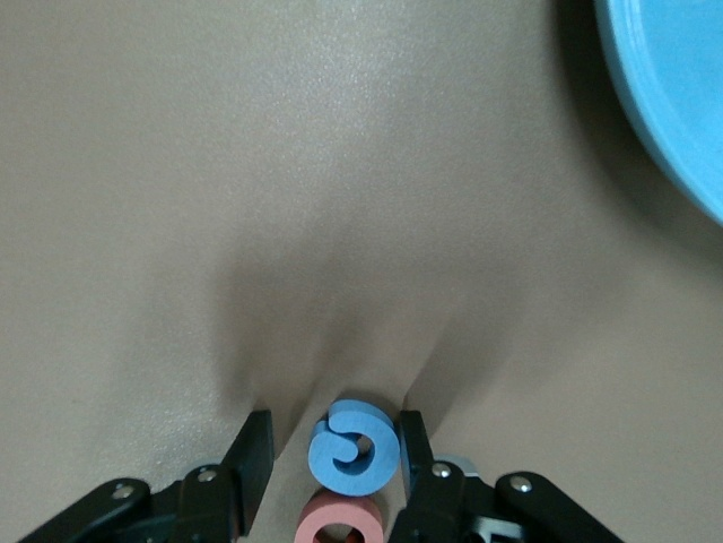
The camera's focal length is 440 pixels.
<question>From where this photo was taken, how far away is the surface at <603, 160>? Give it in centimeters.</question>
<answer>14.7</answer>
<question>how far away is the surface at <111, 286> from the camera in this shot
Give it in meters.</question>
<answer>0.146</answer>
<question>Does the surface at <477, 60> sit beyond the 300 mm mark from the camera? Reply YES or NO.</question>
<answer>NO</answer>
